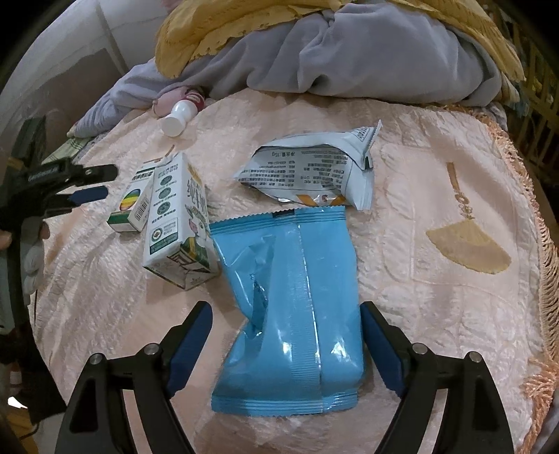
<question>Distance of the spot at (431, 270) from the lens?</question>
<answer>11.1 cm</answer>
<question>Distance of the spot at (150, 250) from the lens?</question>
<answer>11.8 cm</answer>
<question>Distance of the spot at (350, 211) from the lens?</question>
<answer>15.0 cm</answer>
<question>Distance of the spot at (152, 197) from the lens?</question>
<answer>14.7 cm</answer>
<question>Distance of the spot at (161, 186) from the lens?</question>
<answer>15.1 cm</answer>
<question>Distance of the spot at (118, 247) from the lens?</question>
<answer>20.4 cm</answer>
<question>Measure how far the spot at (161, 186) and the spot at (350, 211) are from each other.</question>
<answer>15.0 cm</answer>
